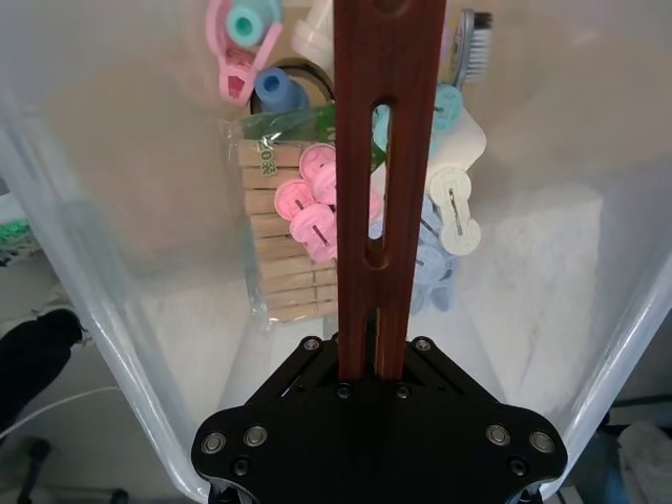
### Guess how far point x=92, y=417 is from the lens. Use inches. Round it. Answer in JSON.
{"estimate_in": 54}

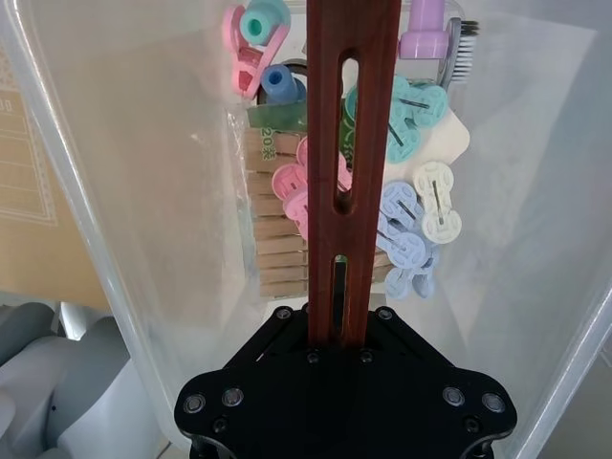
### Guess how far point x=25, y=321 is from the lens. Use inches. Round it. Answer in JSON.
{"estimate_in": 24}

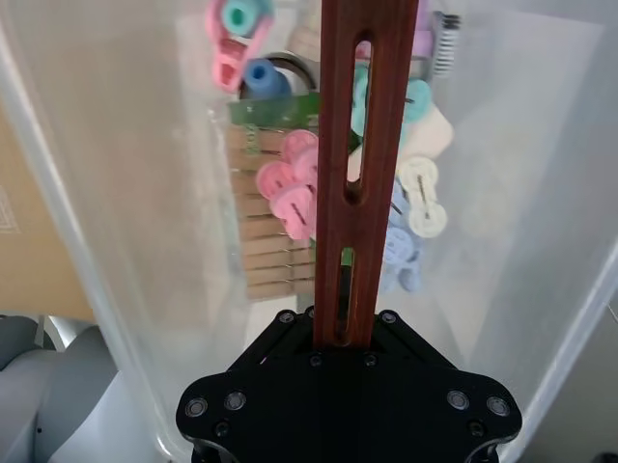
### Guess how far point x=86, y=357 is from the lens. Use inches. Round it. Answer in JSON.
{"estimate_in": 20}

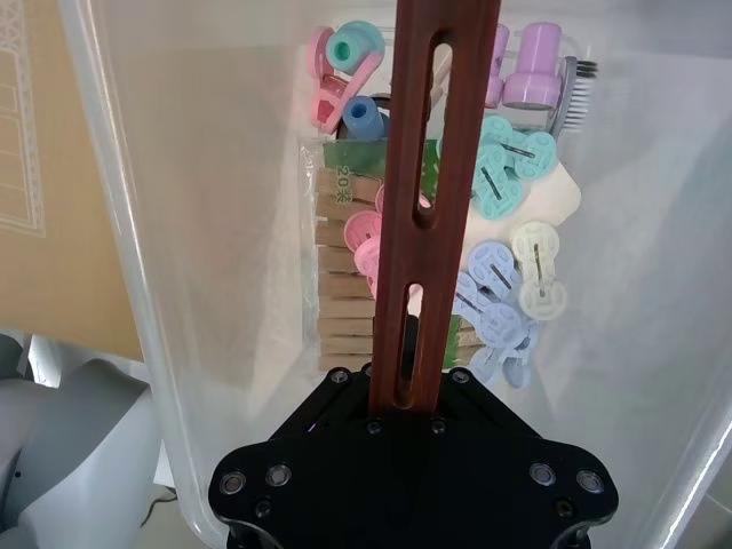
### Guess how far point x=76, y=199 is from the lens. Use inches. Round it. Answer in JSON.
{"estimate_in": 17}

